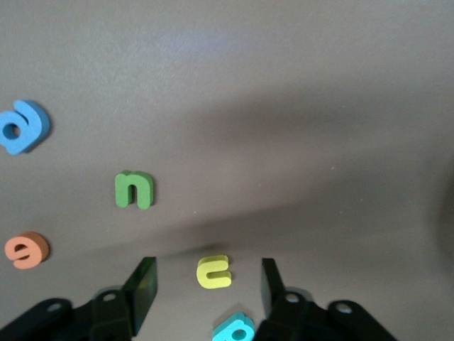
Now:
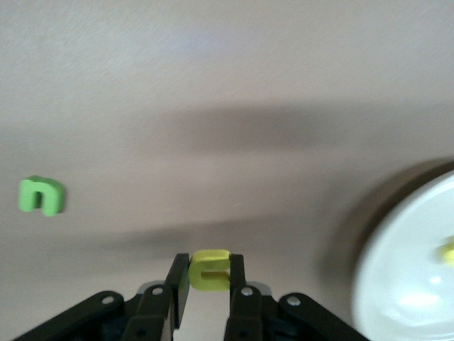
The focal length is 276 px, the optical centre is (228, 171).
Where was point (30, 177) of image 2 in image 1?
[123, 172]
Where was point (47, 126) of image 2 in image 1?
[130, 119]
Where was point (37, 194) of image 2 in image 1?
[131, 188]
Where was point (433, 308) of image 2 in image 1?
out of view
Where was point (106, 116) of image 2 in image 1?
[183, 97]
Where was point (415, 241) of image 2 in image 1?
out of view
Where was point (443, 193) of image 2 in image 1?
out of view
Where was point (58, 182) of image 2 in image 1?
[147, 173]
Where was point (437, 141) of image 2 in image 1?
out of view
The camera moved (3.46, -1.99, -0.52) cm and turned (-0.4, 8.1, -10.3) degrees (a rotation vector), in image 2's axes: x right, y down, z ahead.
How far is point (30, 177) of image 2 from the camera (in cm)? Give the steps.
Match in image 1: (123, 172)
Lens distortion: small
With the camera's turn undone = (123, 172) rotated by (0.4, -8.1, 10.3) degrees = (77, 146)
Disparity in x = 77 − 30 = 47 px
Pixels from centre = 77 − 228 = -151 px
Depth = (focal length × move right − pixels from centre × move ahead) ÷ disparity = (276 × 3.46 − (-151) × (-0.52)) ÷ 47 = (954.96 − 78.52) ÷ 47 = 876.44 ÷ 47 = 18.6 cm
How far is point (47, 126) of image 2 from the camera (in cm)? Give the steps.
Match in image 1: (130, 119)
Lens distortion: small
With the camera's turn undone = (130, 119) rotated by (0.4, -8.1, 10.3) degrees = (96, 92)
Disparity in x = 96 − 47 = 49 px
Pixels from centre = 96 − 228 = -132 px
Depth = (focal length × move right − pixels from centre × move ahead) ÷ disparity = (276 × 3.46 − (-132) × (-0.52)) ÷ 49 = (954.96 − 68.64) ÷ 49 = 886.32 ÷ 49 = 18.1 cm
